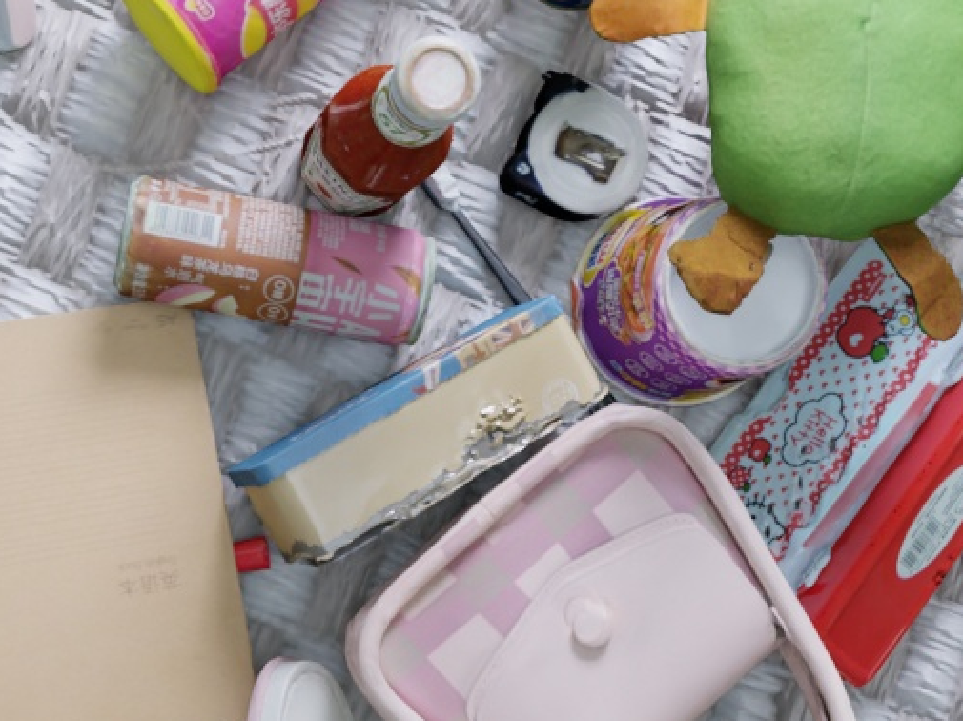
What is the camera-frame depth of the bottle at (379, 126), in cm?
77.1
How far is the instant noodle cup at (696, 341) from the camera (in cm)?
85.4
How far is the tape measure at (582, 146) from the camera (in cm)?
87.6
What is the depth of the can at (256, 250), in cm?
83.4
